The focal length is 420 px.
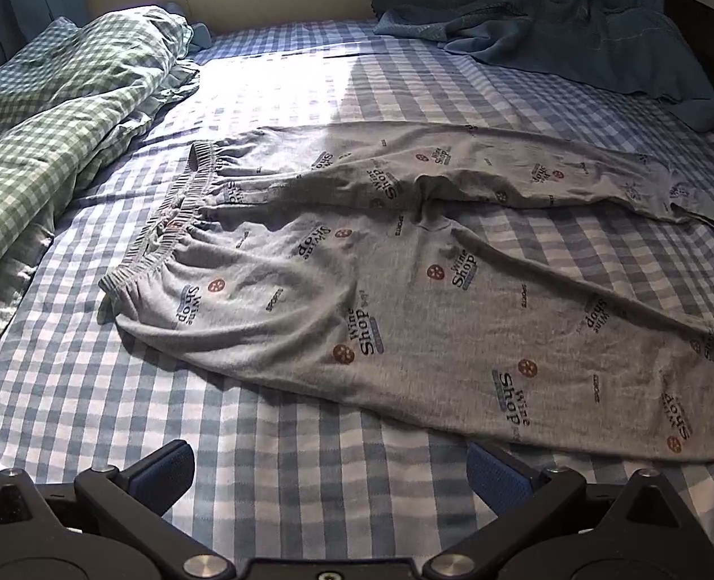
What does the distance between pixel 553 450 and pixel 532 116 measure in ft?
1.842

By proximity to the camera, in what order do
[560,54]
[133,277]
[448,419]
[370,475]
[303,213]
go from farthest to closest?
[560,54]
[303,213]
[133,277]
[448,419]
[370,475]

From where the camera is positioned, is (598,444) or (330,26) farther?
(330,26)

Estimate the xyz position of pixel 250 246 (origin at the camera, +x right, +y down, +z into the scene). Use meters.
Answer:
(-0.103, -0.044, 0.405)

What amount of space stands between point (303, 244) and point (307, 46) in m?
0.723

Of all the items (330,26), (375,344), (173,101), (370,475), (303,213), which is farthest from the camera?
(330,26)

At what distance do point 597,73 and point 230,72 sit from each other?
852 mm

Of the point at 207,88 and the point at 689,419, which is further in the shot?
the point at 207,88

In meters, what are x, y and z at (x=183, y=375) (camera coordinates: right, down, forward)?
(-0.138, 0.066, 0.313)

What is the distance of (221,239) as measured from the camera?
417 mm

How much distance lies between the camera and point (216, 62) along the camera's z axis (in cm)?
83.3

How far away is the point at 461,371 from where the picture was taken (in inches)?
12.25

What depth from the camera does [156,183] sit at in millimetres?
505

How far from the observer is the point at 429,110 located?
24.29 inches

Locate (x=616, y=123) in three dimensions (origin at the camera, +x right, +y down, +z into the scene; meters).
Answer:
(0.465, -0.313, 0.615)

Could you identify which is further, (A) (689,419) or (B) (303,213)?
(B) (303,213)

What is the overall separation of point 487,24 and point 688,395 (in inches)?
35.98

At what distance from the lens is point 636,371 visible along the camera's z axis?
1.007 feet

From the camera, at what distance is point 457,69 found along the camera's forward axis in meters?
0.765

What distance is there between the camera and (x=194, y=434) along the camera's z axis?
27.8 centimetres

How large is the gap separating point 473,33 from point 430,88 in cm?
34.5

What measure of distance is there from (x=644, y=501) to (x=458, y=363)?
0.794ft

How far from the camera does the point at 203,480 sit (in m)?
0.255
